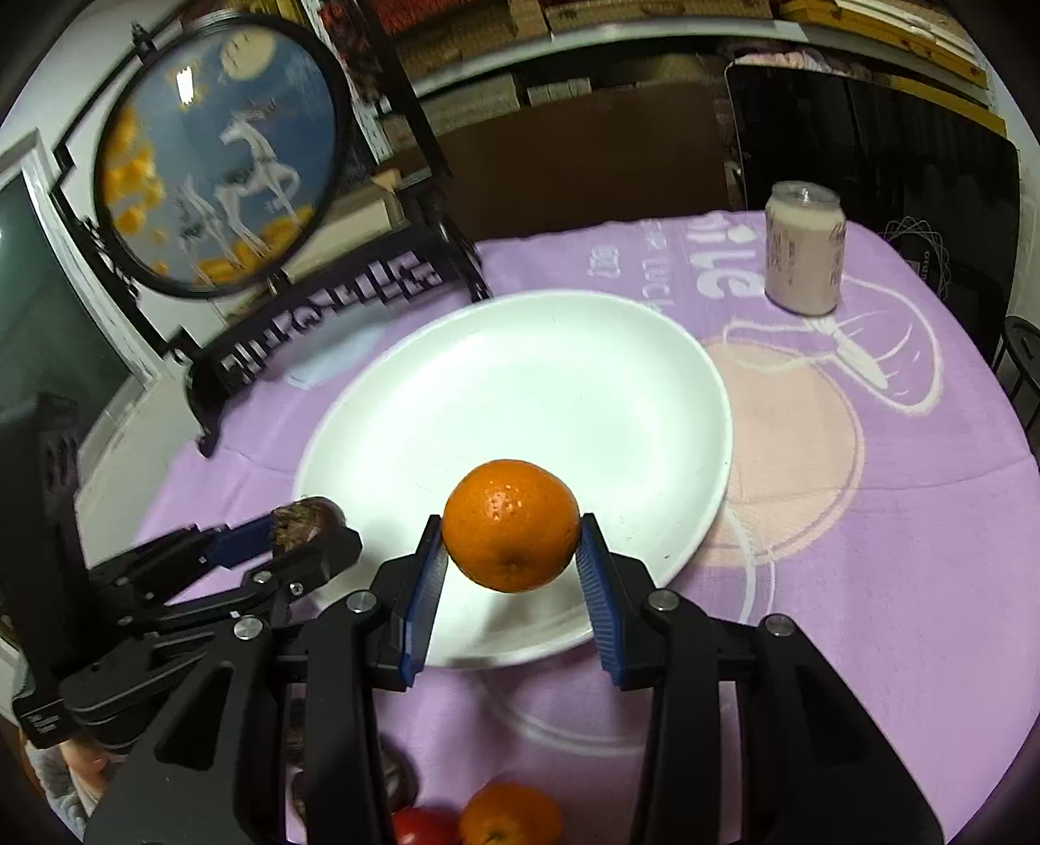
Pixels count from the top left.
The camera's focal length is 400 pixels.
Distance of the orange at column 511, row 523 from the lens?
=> About 10.8 cm
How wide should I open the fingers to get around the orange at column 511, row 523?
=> About 4.1 cm
